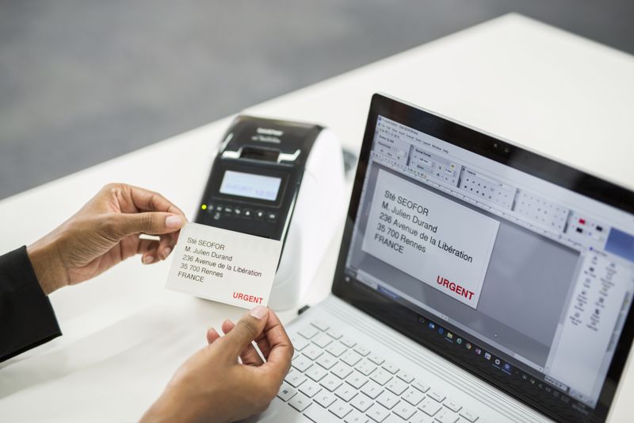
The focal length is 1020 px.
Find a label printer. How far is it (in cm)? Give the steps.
Pixel: (279, 195)
Endpoints: (257, 117), (298, 305)
Size in pixels = √((298 - 257)² + (305 - 117)²) = 192 px
Actual size ≈ 20.0 cm
Distance from the camera = focal length · actual size / size in pixels = 1020 · 20.0 / 192 = 106.2 cm
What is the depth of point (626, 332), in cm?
84.6
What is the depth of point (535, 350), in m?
0.900
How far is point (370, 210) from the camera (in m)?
0.984
